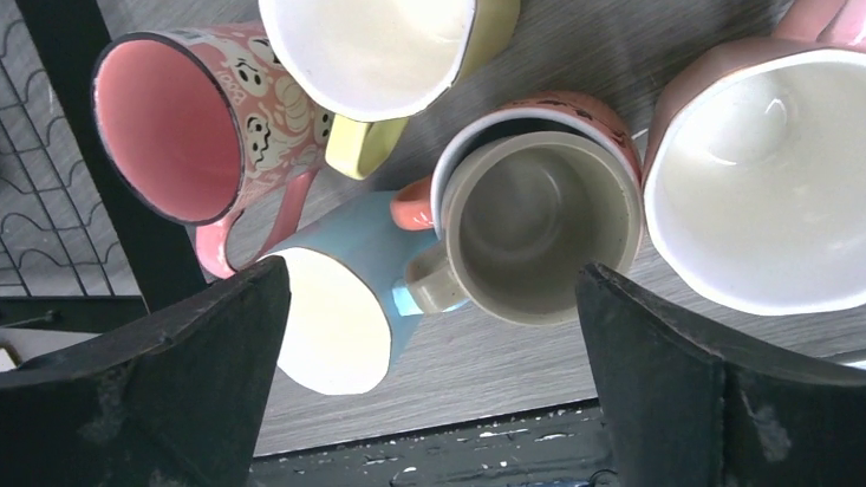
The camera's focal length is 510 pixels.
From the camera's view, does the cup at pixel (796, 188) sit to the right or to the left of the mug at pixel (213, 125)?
Right.

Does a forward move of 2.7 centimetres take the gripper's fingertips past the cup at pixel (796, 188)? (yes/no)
No.

